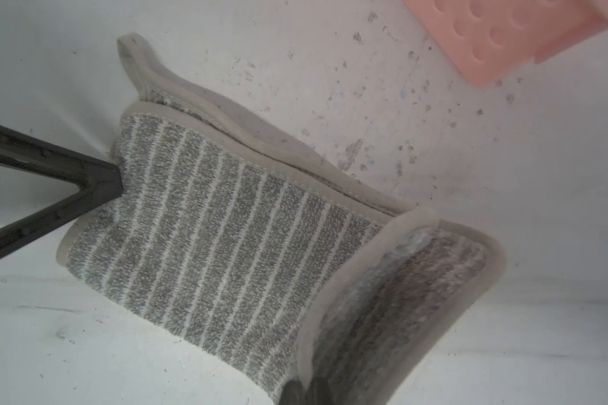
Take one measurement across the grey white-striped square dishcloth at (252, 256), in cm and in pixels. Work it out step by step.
Actual size ≈ 12.6 cm
Opposite edges: (200, 347), (312, 153)
Size in pixels = √((312 − 200)² + (347 − 153)²) = 224 px
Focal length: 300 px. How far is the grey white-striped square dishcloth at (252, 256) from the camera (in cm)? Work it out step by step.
Depth = focal length × actual size / size in pixels = 300 × 12.6 / 224 = 16.9 cm
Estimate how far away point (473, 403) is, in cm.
18.2
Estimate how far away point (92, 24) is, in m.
0.169
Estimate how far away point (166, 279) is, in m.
0.172
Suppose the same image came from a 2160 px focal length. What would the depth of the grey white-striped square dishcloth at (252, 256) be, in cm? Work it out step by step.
Depth = focal length × actual size / size in pixels = 2160 × 12.6 / 224 = 121.5 cm
